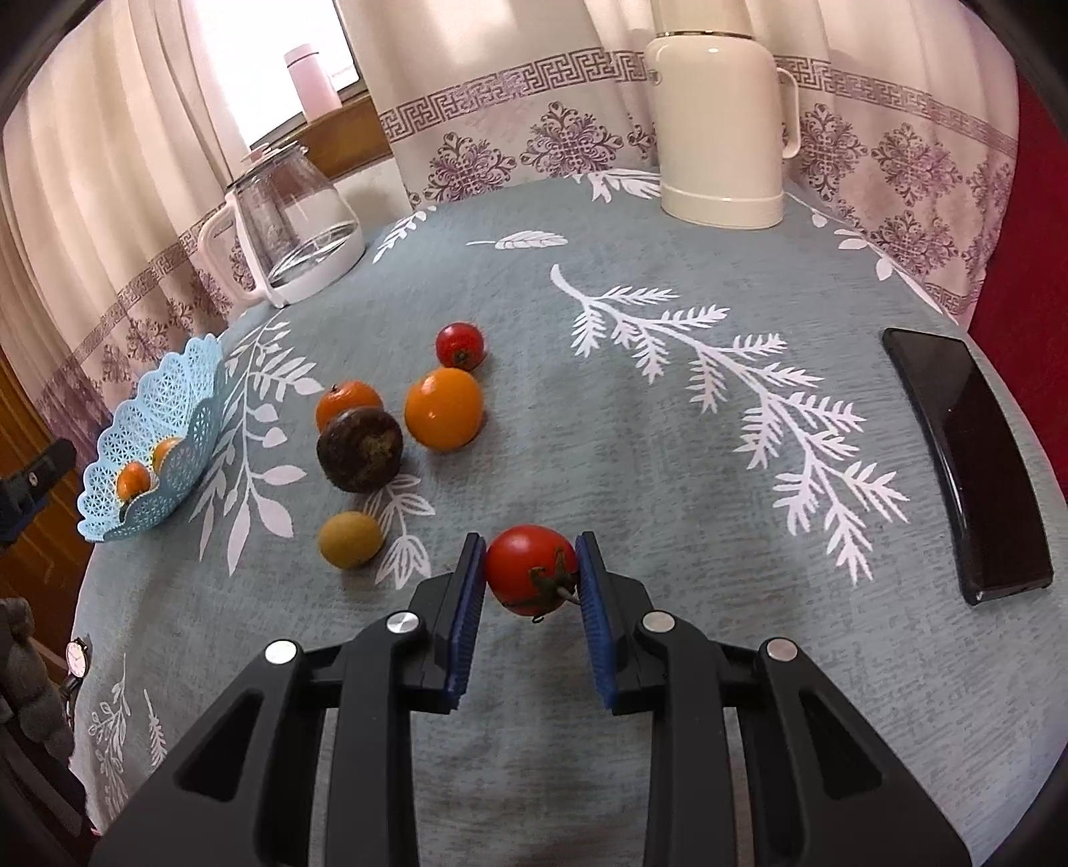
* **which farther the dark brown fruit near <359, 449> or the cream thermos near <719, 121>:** cream thermos
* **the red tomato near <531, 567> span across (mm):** 26
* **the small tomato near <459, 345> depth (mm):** 226
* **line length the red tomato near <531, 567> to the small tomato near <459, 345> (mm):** 152
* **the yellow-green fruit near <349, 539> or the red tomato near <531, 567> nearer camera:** red tomato
